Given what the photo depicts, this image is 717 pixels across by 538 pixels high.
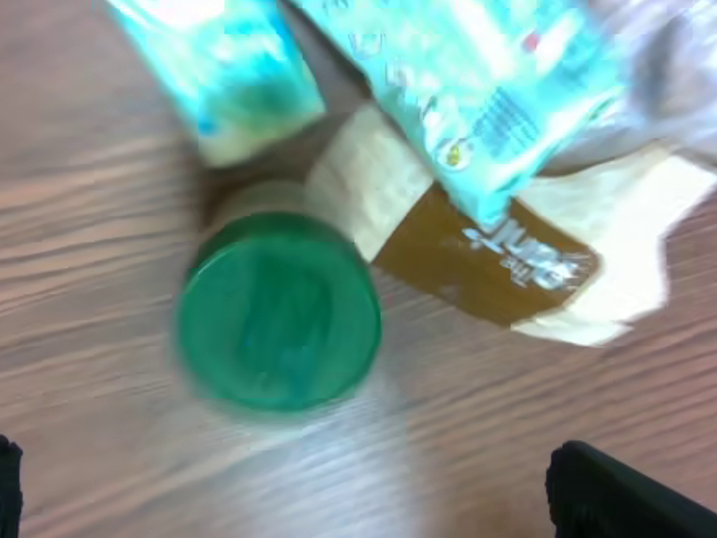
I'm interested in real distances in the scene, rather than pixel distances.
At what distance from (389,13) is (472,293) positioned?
12.1cm

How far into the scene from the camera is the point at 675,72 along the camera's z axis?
0.211 metres

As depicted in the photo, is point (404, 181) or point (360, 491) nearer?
point (404, 181)

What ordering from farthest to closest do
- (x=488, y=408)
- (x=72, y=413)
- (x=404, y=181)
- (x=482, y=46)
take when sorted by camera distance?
(x=488, y=408) > (x=72, y=413) > (x=404, y=181) > (x=482, y=46)

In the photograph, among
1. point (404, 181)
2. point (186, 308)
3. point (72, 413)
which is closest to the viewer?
point (186, 308)

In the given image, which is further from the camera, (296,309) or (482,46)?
(482,46)

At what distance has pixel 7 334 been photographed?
24.0cm

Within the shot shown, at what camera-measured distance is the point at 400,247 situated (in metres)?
0.241

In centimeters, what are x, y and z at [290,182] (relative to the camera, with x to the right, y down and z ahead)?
(-3.2, -3.9, 24.0)

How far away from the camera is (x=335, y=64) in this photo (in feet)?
0.744

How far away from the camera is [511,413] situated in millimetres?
298

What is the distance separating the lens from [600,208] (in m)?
0.216

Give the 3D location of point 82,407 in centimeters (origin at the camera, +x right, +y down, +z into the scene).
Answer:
(-14.4, 7.2, 25.9)

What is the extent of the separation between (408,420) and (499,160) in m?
0.154

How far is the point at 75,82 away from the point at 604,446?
330 millimetres

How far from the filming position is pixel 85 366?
252mm

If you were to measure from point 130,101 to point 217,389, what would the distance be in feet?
0.431

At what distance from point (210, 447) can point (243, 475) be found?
0.083ft

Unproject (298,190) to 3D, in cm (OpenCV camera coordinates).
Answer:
(-2.8, -3.5, 23.8)

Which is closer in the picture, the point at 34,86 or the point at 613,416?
the point at 34,86

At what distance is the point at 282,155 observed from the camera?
0.235 meters

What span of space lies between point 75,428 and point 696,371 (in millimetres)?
335

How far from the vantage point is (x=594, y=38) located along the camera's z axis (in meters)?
0.197
